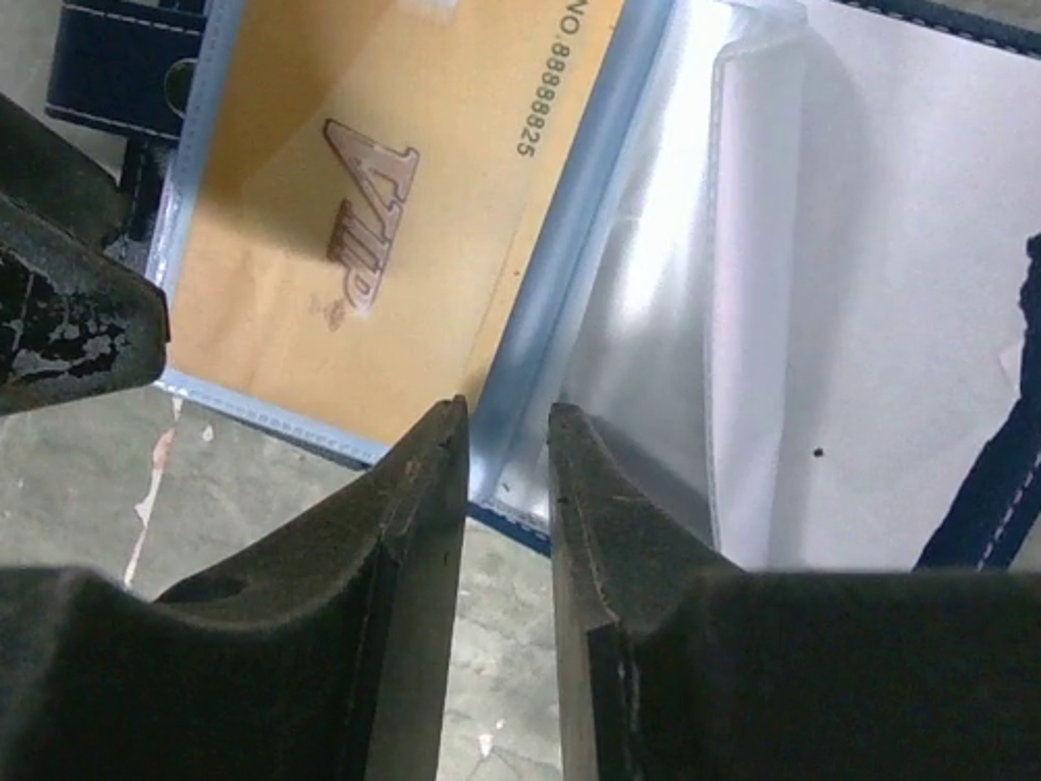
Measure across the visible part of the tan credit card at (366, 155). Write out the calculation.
Real span ≈ 5.4 cm
Opposite edges: (221, 103), (540, 218)
Span in pixels = √((540 − 221)² + (218 − 103)²) = 339 px
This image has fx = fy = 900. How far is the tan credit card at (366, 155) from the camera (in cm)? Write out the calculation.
Distance = focal length × real span / span in pixels = 900 × 5.4 / 339 = 14.3 cm
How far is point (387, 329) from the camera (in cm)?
15.0
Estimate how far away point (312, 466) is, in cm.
17.4
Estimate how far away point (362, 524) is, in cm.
9.1
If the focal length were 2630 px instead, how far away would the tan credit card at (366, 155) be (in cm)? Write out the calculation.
Distance = focal length × real span / span in pixels = 2630 × 5.4 / 339 = 41.9 cm
